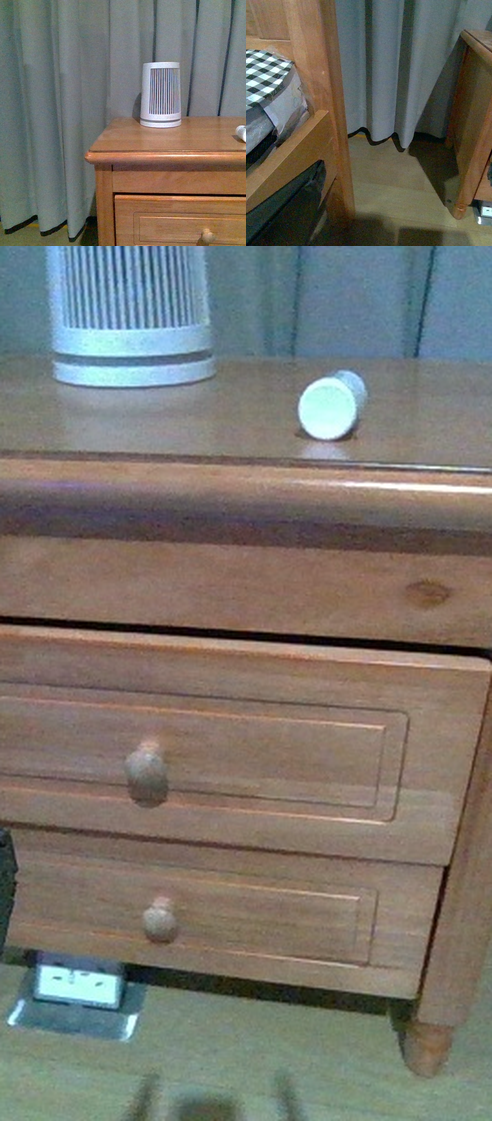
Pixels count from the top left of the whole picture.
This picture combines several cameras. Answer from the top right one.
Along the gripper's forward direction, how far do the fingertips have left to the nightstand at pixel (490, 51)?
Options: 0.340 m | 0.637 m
0.340 m
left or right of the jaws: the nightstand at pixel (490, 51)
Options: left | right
right
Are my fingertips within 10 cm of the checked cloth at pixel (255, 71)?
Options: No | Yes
No
